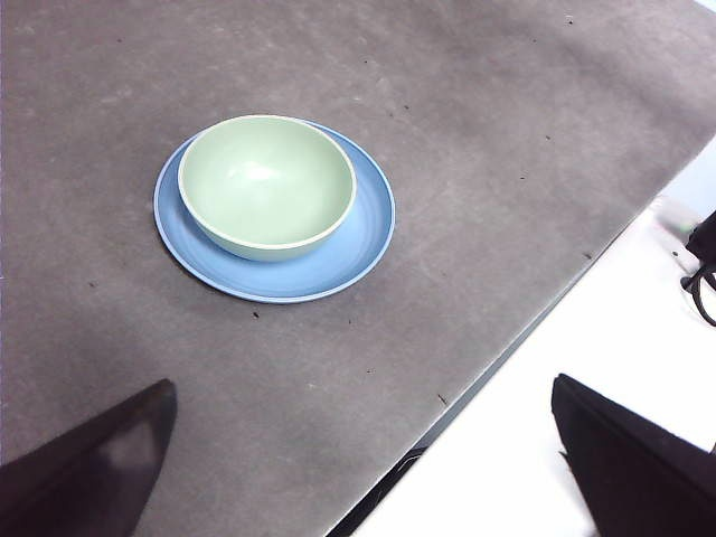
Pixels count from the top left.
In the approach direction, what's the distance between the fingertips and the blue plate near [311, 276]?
Around 29 centimeters to go.
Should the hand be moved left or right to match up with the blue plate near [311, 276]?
left
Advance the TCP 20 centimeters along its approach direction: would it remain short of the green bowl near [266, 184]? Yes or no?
Yes.
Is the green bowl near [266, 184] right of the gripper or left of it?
Confirmed: left.
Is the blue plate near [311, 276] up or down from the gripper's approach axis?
You'd move down.
